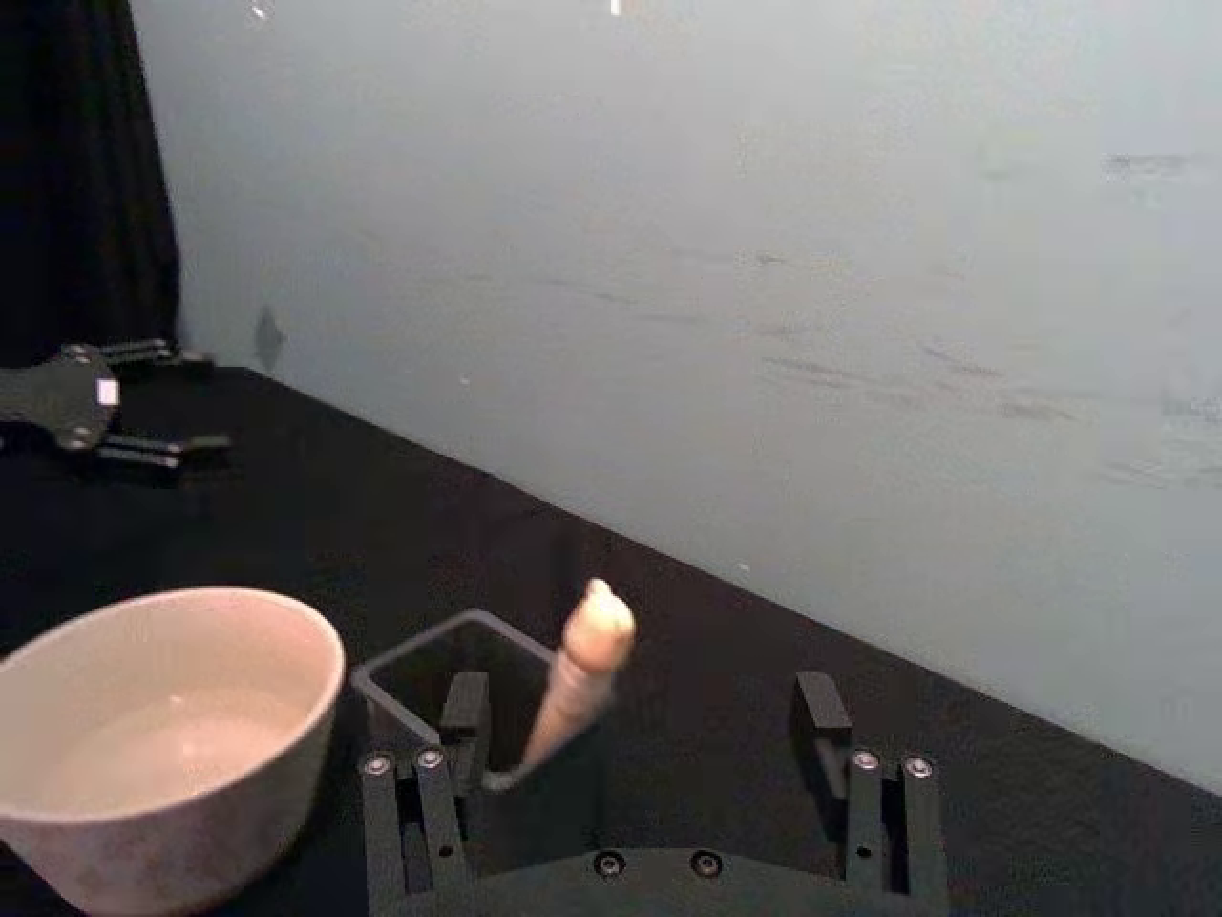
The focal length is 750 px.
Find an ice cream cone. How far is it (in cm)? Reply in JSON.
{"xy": [577, 669], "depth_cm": 20.4}
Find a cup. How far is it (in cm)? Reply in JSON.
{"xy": [289, 747], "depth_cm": 26.2}
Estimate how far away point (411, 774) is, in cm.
13.0
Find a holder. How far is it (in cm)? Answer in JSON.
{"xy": [411, 677], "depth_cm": 23.5}
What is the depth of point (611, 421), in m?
0.561
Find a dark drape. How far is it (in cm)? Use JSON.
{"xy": [77, 172], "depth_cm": 86.5}
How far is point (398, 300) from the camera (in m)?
0.684
